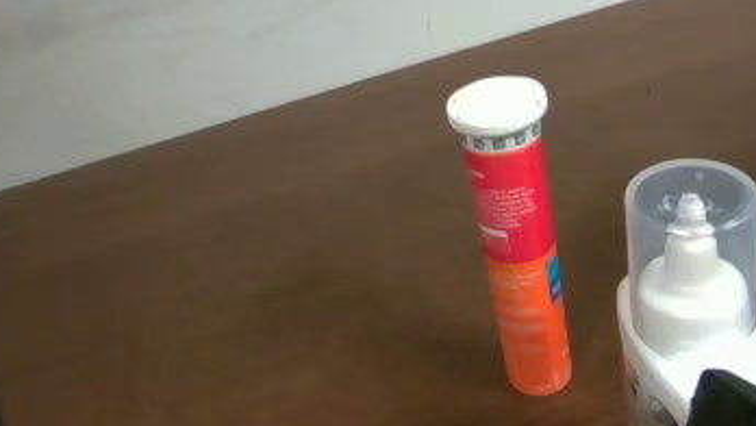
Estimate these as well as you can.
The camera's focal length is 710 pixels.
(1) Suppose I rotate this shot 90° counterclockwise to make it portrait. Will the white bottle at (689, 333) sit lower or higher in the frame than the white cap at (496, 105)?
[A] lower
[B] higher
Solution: [B] higher
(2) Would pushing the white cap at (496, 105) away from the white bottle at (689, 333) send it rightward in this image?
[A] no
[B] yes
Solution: [A] no
